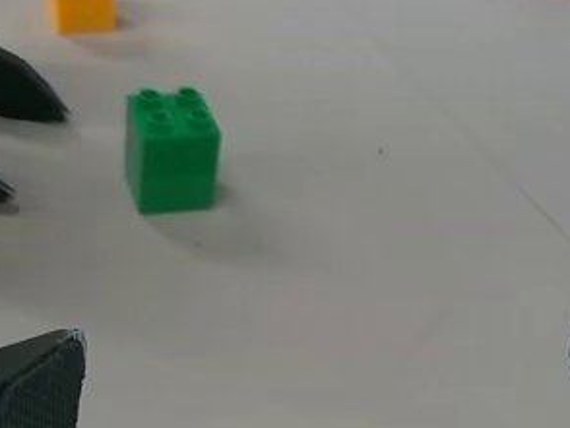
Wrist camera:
### The surface at column 223, row 157 closer than the surface at column 369, row 49? (yes/no)
yes

### From the camera, how far is the surface at column 336, row 254? Answer in a sentence.
Relative to the camera, the surface at column 336, row 254 sits at a depth of 11.9 inches.

### Tell me how far it is between the surface at column 0, row 76 and the surface at column 493, row 223. Answer in a sentence.
Going straight from the surface at column 0, row 76 to the surface at column 493, row 223 covers 8.7 inches.

### Tell me if the surface at column 452, row 91 is beyond 22 inches from the camera. (yes/no)
no

